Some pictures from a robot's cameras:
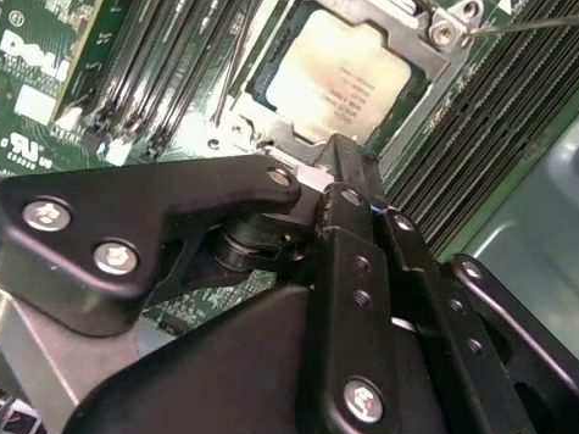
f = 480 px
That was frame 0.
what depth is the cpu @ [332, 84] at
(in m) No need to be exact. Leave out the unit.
0.18

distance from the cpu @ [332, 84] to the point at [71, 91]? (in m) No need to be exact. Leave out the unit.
0.09

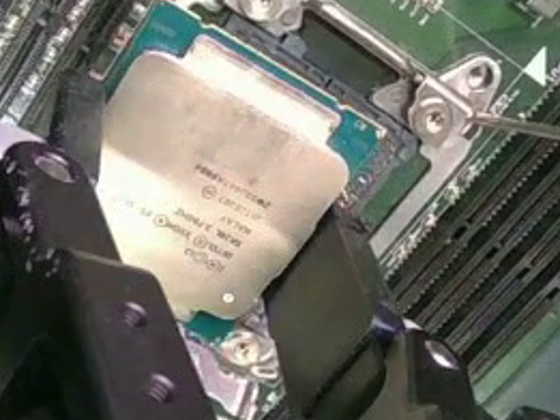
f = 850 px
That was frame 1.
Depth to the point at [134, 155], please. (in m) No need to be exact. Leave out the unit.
0.14

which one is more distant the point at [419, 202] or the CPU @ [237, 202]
point at [419, 202]

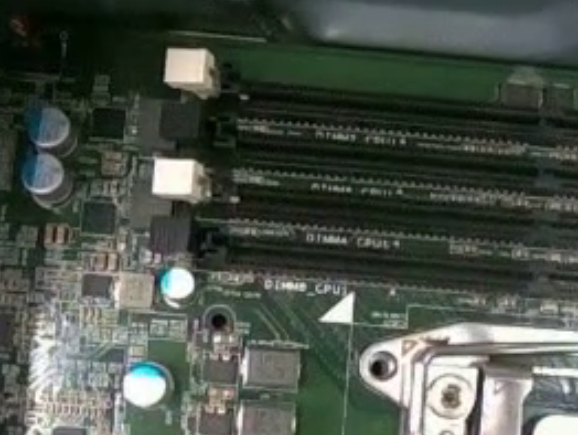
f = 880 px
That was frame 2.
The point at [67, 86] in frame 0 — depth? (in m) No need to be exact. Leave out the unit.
0.15

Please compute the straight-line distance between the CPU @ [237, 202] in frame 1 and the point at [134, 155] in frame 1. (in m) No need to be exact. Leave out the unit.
0.02

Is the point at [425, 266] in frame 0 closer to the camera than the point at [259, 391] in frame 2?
Yep

